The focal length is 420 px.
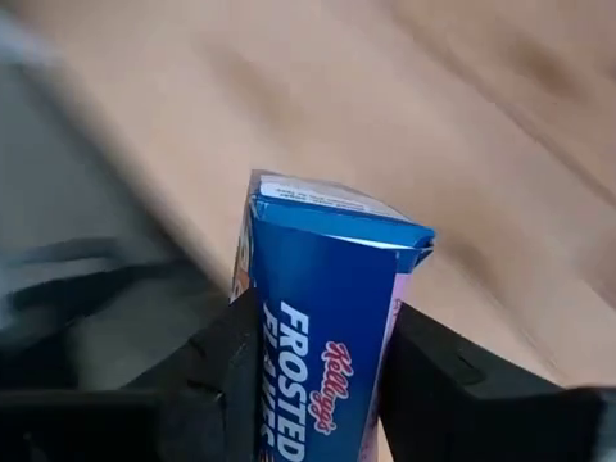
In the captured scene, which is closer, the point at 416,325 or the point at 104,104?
the point at 416,325

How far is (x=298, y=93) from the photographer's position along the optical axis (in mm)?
287

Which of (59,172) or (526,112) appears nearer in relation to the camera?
(526,112)

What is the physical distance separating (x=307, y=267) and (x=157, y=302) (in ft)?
0.772

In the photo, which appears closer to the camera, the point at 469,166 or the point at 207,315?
the point at 469,166

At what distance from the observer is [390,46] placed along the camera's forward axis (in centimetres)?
26.8

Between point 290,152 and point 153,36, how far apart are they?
5.77 inches

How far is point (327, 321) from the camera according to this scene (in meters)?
0.077

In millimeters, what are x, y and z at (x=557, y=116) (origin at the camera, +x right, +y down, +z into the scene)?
(141, -65, 246)

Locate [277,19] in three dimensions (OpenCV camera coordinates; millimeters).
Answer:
(-21, -146, 286)

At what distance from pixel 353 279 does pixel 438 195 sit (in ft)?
0.680

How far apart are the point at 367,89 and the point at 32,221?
32.4 centimetres

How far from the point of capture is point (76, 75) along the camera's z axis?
1.111ft

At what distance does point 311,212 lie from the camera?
0.252ft

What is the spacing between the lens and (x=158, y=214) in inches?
12.92

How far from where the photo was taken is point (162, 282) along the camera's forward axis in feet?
0.973

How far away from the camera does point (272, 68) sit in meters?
0.291
